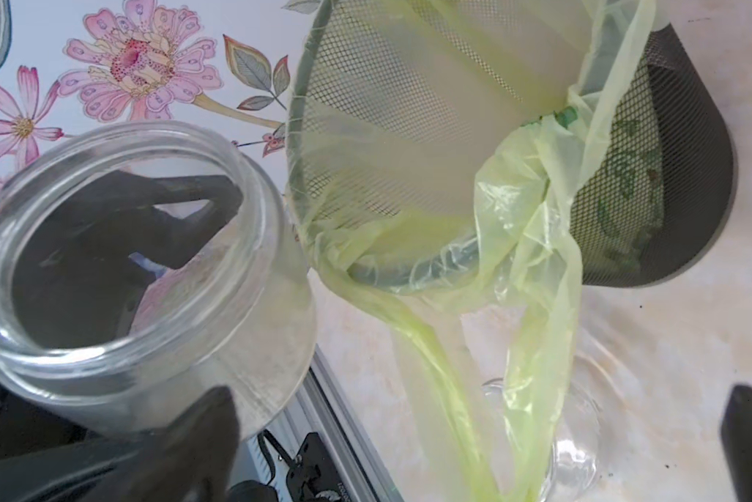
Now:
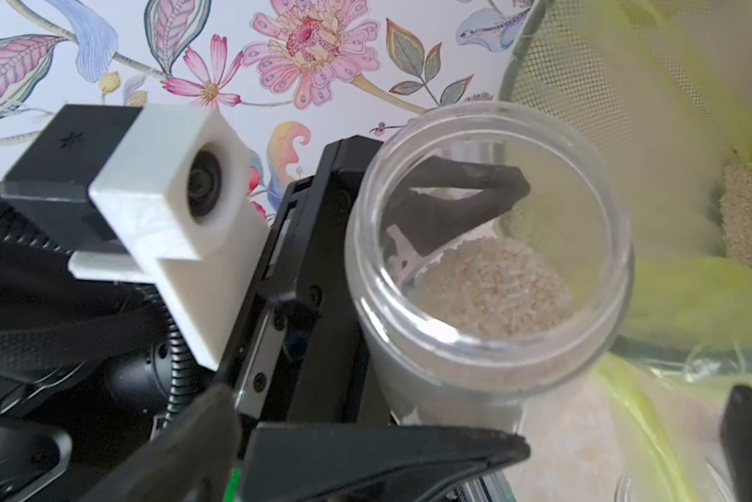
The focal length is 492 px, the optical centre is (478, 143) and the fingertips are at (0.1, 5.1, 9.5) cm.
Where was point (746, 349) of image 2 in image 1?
[445, 249]
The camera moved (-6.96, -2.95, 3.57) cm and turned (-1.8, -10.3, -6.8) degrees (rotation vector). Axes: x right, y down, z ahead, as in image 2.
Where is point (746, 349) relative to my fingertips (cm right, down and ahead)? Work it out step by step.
Same point in image 1: (445, 249)
Lens distortion: small
With the camera's turn undone = (445, 249) rotated by (1.8, 10.3, 6.8) degrees = (522, 234)
Disparity in x = 522 - 746 = -224 px
Pixels from centre = 522 - 478 = 44 px
Depth = (focal length * move right - pixels from centre * move ahead) / disparity = (492 * (-6.96) - 44 * 3.57) / (-224) = (-3424.32 - 157.08) / (-224) = -3581.4 / (-224) = 16.0 cm
Right of the camera: about 8.8 cm
Down from the camera: about 6.2 cm
From the fingertips = (right, down, depth) - fingertips = (8.8, 6.2, 16.0) - (0.1, 5.1, 9.5) = (8.7, 1.1, 6.5) cm
Between the fingers? no
